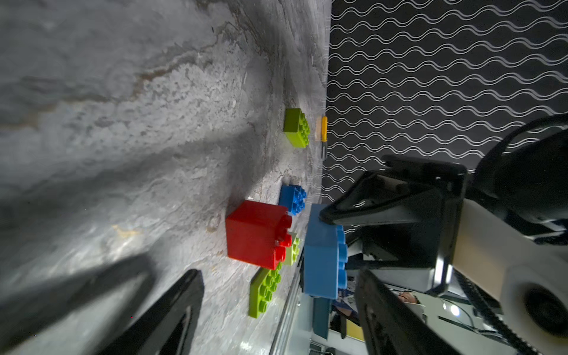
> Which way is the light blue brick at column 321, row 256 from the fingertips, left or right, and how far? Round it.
Right: 1 inch.
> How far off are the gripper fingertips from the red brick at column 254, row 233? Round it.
2 inches.
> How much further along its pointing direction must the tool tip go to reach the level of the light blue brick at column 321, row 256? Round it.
1 inch.
